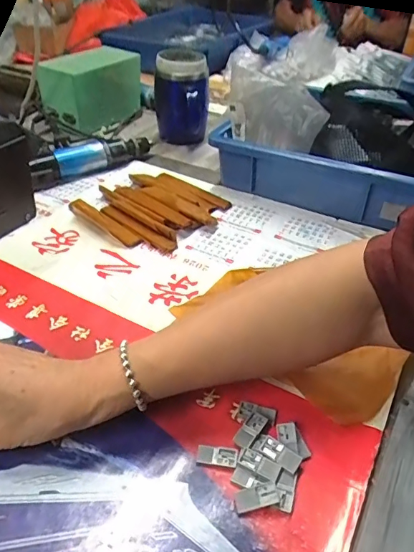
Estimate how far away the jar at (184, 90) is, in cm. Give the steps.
Edge pixels: (180, 47), (179, 145)
Actual size: about 16.1 cm
Size in the image = sqrt((180 - 179)^2 + (145 - 47)^2) = 98 px
Focal length: about 430 px
Distance from the camera = focal length * actual size / size in the image = 430 * 16.1 / 98 = 70.6 cm
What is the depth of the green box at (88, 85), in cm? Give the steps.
Edge pixels: (38, 89), (140, 89)
Actual size: about 18.7 cm
Size in the image = 140 - 38 = 102 px
Distance from the camera = focal length * actual size / size in the image = 430 * 18.7 / 102 = 78.8 cm
